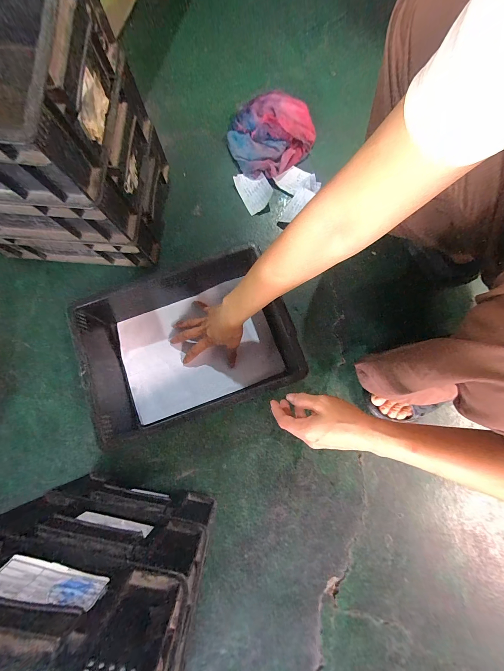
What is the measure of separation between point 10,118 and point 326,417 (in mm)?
621

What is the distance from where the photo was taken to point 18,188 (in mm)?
341

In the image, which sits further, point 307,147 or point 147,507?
point 307,147

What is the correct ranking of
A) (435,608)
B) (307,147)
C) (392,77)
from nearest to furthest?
(392,77)
(435,608)
(307,147)

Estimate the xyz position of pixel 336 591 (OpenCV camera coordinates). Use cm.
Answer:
(14.1, 43.0, 45.6)

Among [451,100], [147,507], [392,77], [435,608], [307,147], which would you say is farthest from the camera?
[307,147]

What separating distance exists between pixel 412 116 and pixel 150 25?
0.779m

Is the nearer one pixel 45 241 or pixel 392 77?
pixel 392 77

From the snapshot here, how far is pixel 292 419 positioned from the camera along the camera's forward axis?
0.353 meters

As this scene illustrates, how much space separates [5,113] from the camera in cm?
40.3

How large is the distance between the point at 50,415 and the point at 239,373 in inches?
14.62

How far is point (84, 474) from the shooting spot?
0.480 metres

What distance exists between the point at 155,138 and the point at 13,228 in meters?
0.299

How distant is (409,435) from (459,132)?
0.850 ft

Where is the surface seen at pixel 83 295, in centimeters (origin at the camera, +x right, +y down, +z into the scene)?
(-34.1, -8.0, 54.8)

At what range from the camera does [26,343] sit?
0.548m

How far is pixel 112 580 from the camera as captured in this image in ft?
0.861

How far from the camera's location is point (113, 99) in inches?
14.97

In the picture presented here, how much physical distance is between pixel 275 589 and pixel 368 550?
0.565ft

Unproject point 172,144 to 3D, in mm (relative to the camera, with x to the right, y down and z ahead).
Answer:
(-179, -431, 613)

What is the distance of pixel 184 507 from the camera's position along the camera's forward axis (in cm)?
47.4

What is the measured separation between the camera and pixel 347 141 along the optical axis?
2.141 ft
